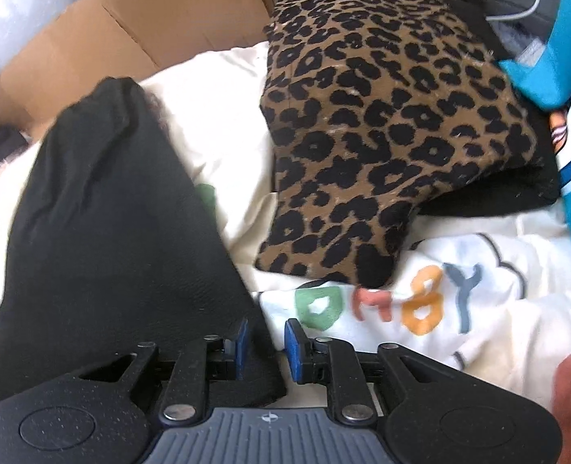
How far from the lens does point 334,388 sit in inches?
2.45

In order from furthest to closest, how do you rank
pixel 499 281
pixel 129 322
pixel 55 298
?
pixel 55 298, pixel 129 322, pixel 499 281

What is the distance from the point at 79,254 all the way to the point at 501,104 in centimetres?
38.5

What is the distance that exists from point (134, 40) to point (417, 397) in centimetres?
56.2

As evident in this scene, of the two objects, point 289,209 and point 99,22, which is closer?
point 289,209

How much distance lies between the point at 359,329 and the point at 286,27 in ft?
0.839

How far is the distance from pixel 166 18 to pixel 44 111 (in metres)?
0.506

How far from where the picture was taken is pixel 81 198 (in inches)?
11.25

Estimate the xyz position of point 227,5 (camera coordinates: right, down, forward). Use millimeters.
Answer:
(-75, -316, 326)

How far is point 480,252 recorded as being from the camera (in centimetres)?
16.4

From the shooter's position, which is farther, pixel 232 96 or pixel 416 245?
pixel 232 96

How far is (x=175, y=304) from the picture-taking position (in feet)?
0.644

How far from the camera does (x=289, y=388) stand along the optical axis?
14.3 cm

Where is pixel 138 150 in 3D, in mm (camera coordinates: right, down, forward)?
(-159, -91, 294)

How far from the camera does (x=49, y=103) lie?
53.5 cm

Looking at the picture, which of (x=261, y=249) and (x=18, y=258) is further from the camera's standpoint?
(x=18, y=258)

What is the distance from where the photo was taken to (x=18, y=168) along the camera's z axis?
1.512ft

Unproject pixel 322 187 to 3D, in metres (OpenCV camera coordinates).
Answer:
(0.025, -0.030, 0.204)

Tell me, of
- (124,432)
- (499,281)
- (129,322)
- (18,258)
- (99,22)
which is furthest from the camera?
(99,22)

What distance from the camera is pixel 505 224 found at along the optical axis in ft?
0.556

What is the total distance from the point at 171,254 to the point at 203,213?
0.040 metres

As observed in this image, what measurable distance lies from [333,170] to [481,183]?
10.3 cm

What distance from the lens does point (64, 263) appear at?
250 mm
